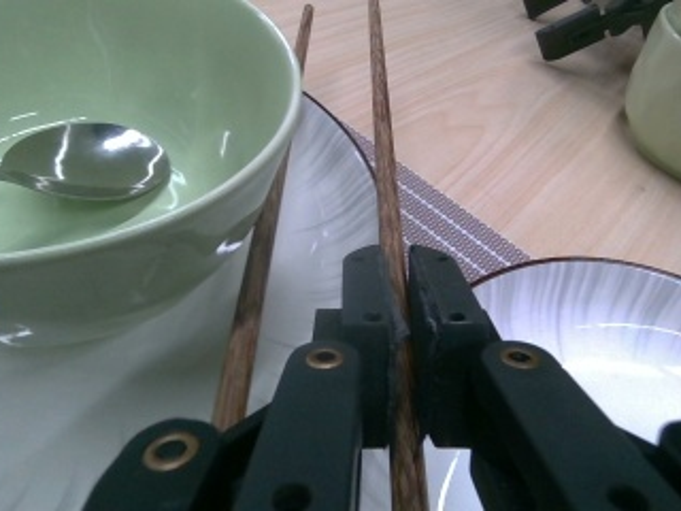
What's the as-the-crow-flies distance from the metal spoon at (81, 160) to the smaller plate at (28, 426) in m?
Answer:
0.080 m.
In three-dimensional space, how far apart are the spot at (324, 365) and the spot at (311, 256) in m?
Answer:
0.100 m.
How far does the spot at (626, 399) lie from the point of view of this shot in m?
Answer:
0.145 m.
